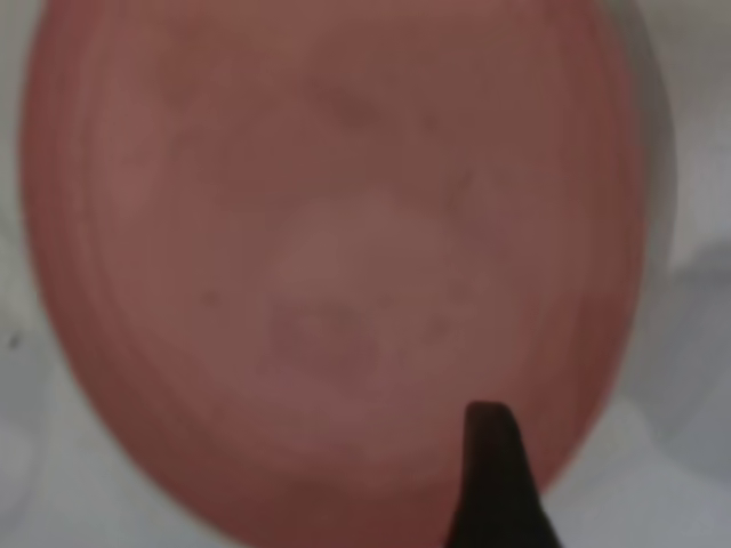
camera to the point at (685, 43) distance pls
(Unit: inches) 6.2
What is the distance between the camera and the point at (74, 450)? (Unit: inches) 11.7
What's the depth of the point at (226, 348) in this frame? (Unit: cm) 23.7
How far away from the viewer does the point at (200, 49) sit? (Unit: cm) 21.9
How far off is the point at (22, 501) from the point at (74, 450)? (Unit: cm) 5.6
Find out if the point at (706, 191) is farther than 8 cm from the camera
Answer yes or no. yes
